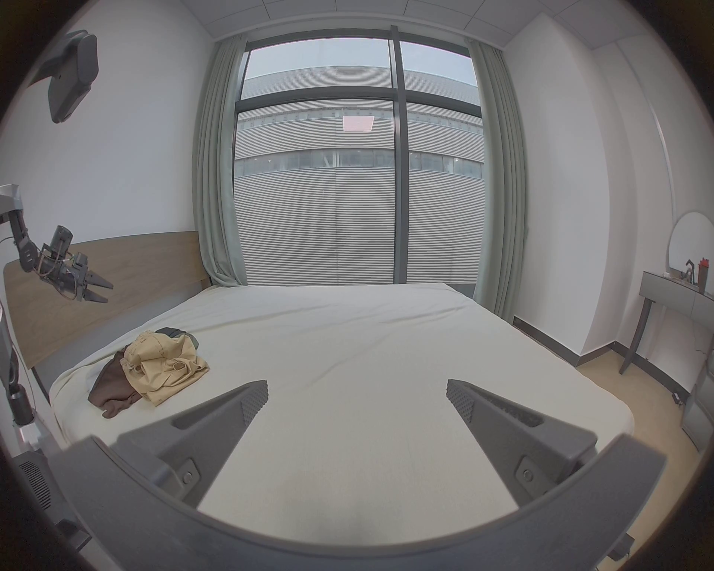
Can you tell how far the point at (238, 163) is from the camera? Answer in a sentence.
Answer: Relative to the camera, the point at (238, 163) sits at a depth of 1.30 m.
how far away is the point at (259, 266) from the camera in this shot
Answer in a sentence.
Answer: The point at (259, 266) appears at a camera distance of 1.54 m.
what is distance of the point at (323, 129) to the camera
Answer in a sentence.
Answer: In this image, the depth of the point at (323, 129) is roughly 1.29 m.
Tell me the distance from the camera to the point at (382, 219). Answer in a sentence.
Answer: In this image, the depth of the point at (382, 219) is roughly 1.53 m.
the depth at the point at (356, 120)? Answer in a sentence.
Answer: The camera is separated from the point at (356, 120) by 1.29 m.
